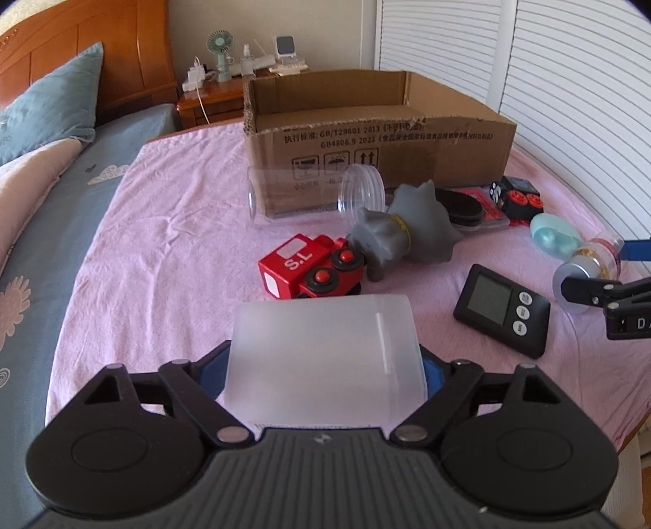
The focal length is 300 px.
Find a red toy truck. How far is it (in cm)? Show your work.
Location: (322, 267)
Edges: (259, 269), (363, 261)
Size in the image = sqrt((363 - 259)**2 + (269 - 261)**2) = 104 px
Physical size ~ 6.2 cm
Depth = focal length * physical size / size in the image = 300 * 6.2 / 104 = 17.9 cm
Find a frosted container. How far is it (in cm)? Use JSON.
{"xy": [324, 362], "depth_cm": 11.6}
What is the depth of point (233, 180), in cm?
29.6
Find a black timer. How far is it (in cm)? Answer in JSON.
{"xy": [496, 305], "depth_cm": 17.5}
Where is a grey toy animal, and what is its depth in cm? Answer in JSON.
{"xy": [414, 230], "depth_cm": 18.4}
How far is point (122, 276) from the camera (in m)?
0.212
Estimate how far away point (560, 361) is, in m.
0.149
